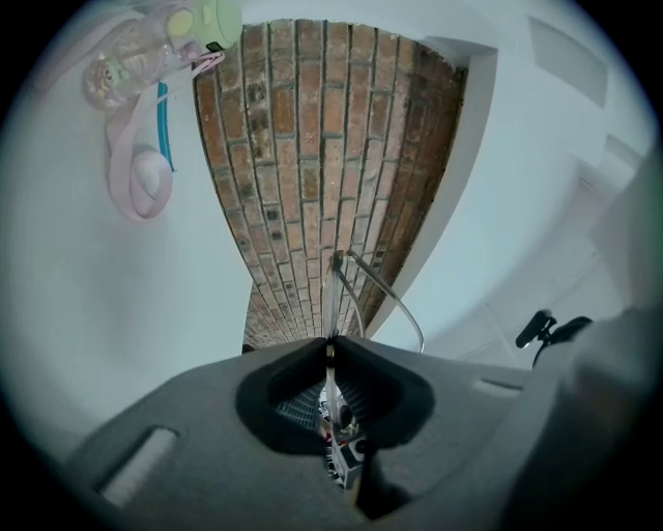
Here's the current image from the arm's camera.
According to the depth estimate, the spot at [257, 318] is 90.7 cm from the camera.
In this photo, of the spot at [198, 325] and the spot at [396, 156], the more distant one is the spot at [396, 156].
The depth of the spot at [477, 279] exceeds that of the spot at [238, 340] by 24.9 cm.
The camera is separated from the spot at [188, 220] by 25.9 cm.
